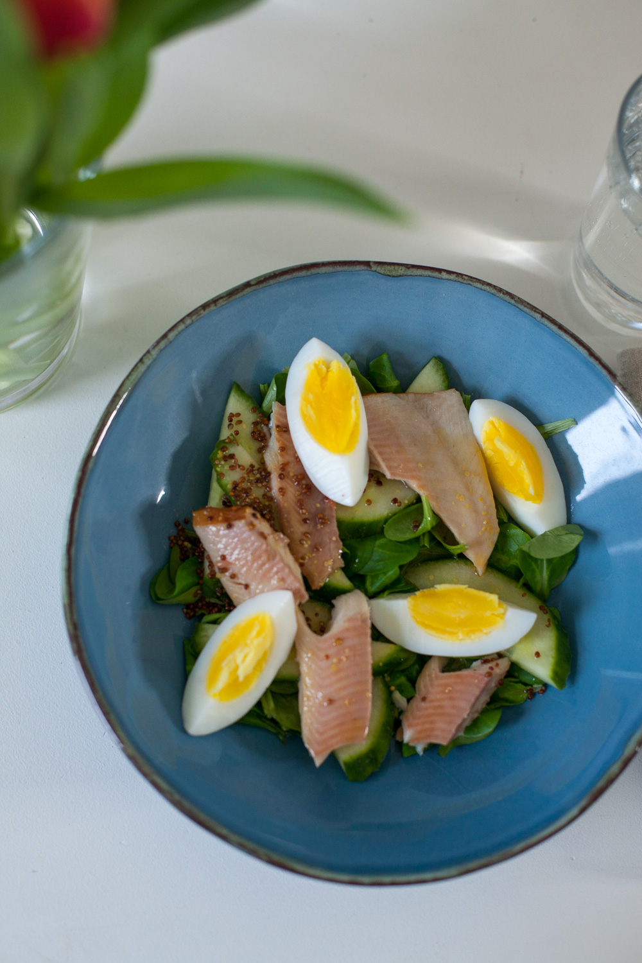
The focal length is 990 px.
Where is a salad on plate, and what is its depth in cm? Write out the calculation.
Position in the image: (370, 565)
Endpoints: (200, 735), (504, 404)
Span in pixels = √((504 − 200)² + (735 − 404)²) = 449 px
Physical span ≈ 16.2 cm
Distance = focal length × physical span ÷ span in pixels = 990 × 16.2 ÷ 449 = 35.7 cm
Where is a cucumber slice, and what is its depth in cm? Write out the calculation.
Position in the image: (535, 643)
Endpoints: (437, 560), (570, 664)
Span in pixels = √((570 − 437)² + (664 − 560)²) = 169 px
Physical span ≈ 6.2 cm
Distance = focal length × physical span ÷ span in pixels = 990 × 6.2 ÷ 169 = 36.3 cm
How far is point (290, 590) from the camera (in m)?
0.340
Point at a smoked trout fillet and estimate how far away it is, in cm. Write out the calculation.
Position in the image: (302, 508)
Endpoints: (273, 407), (324, 581)
Span in pixels = √((324 − 273)² + (581 − 407)²) = 181 px
Physical span ≈ 6.5 cm
Distance = focal length × physical span ÷ span in pixels = 990 × 6.5 ÷ 181 = 35.6 cm
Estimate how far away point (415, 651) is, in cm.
35.5
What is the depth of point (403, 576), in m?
0.370
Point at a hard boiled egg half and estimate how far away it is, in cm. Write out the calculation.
Position in the image: (327, 423)
Endpoints: (310, 340), (347, 504)
Span in pixels = √((347 − 310)² + (504 − 340)²) = 168 px
Physical span ≈ 5.9 cm
Distance = focal length × physical span ÷ span in pixels = 990 × 5.9 ÷ 168 = 34.8 cm
